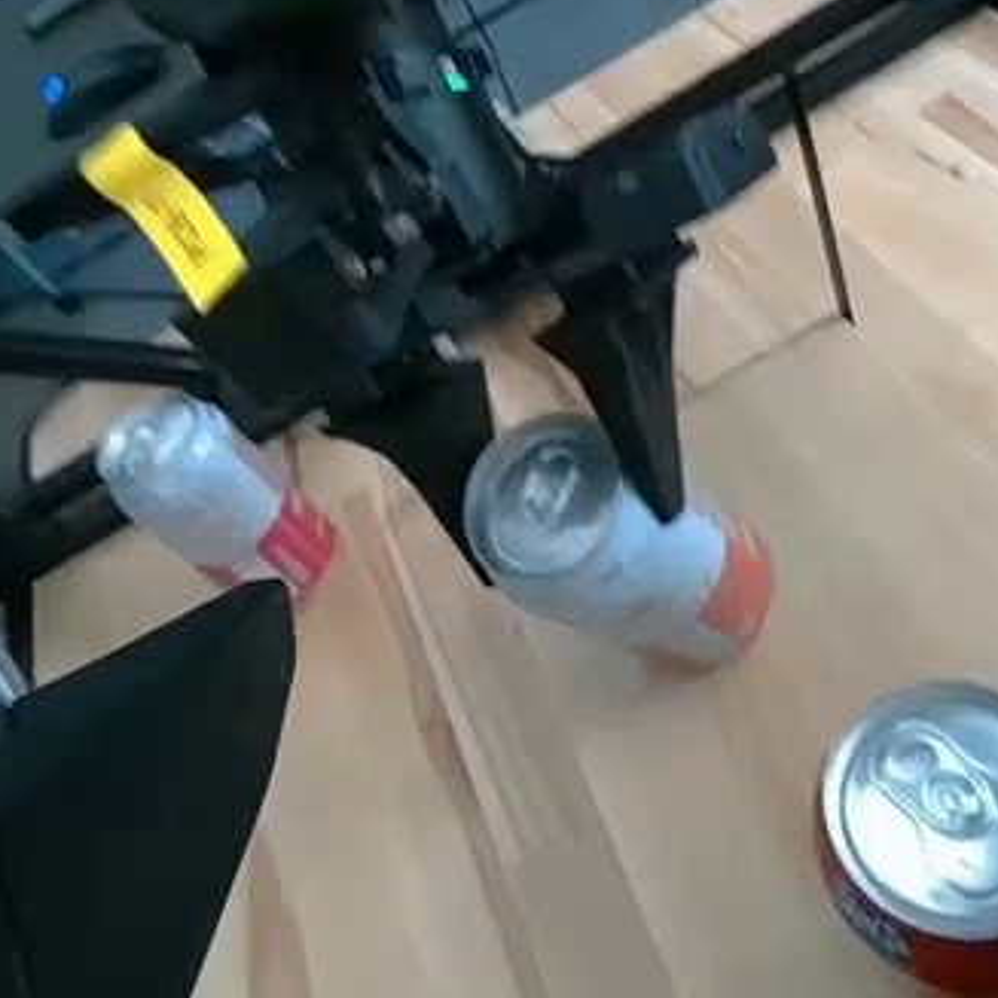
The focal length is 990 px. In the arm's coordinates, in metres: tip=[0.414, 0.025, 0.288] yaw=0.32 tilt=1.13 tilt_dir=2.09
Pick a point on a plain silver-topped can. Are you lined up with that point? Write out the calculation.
Plain silver-topped can: pixel (196, 486)
Spot straight below the gripper: (892, 944)
Offset right in the image ≈ -0.285 m
Offset up in the image ≈ 0.239 m
Image right, in the arm's axes = (cos(yaw), sin(yaw)) = (cos(0.32), sin(0.32)) = (0.949, 0.315)
Image up, in the arm's axes = (-sin(yaw), cos(yaw)) = (-0.315, 0.949)
Move = offset right × image right + offset up × image up = -0.285 × (0.949, 0.315) + 0.239 × (-0.315, 0.949) = (-0.346, 0.137) m
Goal = tip + move = (0.414, 0.025) + (-0.346, 0.137) = (0.068, 0.162) m
Distance to move = √((-0.346)² + 0.137²) = 0.372 m
Lined up (within 0.02 m)? 0.372 ≥ 0.02, so no
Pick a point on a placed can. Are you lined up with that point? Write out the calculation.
Placed can: pixel (651, 584)
Spot straight below the gripper: (892, 944)
Offset right in the image ≈ -0.054 m
Offset up in the image ≈ 0.111 m
Image right, in the arm's axes = (cos(yaw), sin(yaw)) = (cos(0.32), sin(0.32)) = (0.949, 0.315)
Image up, in the arm's axes = (-sin(yaw), cos(yaw)) = (-0.315, 0.949)
Move = offset right × image right + offset up × image up = -0.054 × (0.949, 0.315) + 0.111 × (-0.315, 0.949) = (-0.086, 0.088) m
Goal = tip + move = (0.414, 0.025) + (-0.086, 0.088) = (0.328, 0.113) m
Distance to move = √((-0.086)² + 0.088²) = 0.123 m
Lined up (within 0.02 m)? 0.123 ≥ 0.02, so no
